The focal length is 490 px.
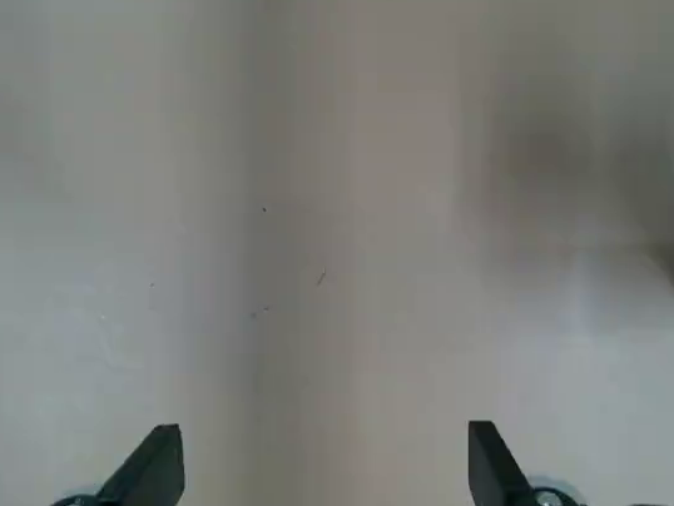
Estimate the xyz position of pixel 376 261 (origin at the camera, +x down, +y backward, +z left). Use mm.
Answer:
(9, -543, -44)

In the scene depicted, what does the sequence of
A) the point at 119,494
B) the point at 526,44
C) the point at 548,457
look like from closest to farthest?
the point at 119,494
the point at 526,44
the point at 548,457

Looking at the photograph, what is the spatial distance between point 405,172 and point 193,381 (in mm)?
342

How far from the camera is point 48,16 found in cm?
54.0

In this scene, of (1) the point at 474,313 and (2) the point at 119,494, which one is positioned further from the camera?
(1) the point at 474,313

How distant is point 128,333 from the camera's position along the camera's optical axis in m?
0.57

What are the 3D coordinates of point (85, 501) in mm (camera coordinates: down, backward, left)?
(52, -101, 52)

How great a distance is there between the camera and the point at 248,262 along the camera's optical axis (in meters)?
0.55

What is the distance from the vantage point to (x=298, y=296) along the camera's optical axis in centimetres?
55.3

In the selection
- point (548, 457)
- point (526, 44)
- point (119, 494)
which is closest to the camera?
point (119, 494)

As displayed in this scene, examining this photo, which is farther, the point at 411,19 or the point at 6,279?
the point at 6,279

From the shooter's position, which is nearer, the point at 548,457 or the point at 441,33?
the point at 441,33

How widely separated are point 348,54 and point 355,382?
366 mm

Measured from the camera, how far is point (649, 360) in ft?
1.75

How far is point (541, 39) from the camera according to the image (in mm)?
507

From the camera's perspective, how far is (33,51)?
545 mm

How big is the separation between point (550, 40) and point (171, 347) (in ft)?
1.78

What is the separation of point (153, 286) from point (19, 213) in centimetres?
17.4

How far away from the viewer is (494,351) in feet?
1.78

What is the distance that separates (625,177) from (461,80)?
0.683 ft

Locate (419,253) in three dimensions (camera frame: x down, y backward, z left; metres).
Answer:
(0.001, -0.538, -0.092)

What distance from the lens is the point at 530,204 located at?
52.5cm

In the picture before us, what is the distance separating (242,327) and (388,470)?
0.24m
